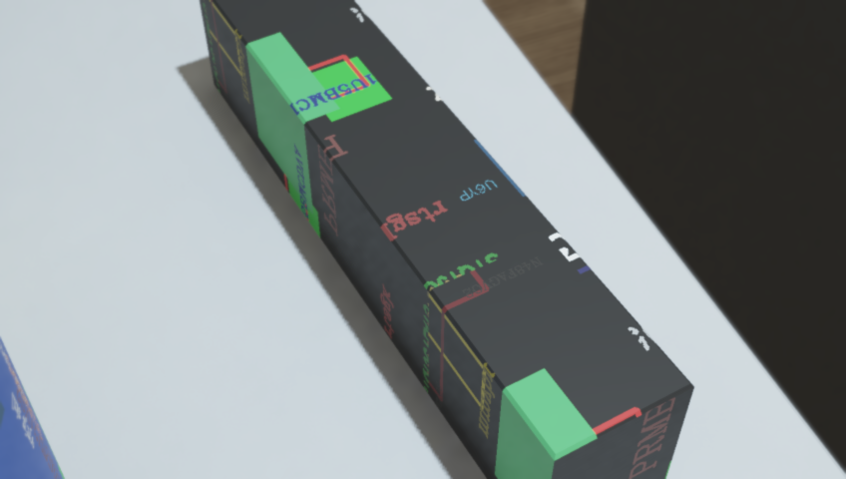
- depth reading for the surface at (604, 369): 254 mm
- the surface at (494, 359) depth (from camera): 256 mm
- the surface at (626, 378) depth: 253 mm
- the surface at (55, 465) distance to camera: 206 mm
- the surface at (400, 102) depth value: 313 mm
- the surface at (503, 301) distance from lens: 267 mm
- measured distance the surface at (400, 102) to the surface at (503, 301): 73 mm
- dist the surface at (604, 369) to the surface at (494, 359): 24 mm
